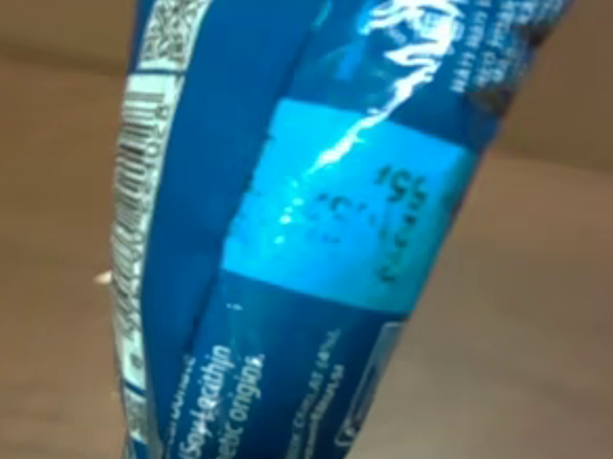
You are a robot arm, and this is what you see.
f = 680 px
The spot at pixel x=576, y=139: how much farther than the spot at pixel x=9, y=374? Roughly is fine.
3in
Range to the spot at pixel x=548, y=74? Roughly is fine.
19in
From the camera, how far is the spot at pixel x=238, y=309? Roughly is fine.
2in
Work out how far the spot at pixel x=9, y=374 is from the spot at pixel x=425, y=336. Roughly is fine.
11in
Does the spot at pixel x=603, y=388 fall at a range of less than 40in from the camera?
Yes
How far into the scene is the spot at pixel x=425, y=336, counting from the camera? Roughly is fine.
18in
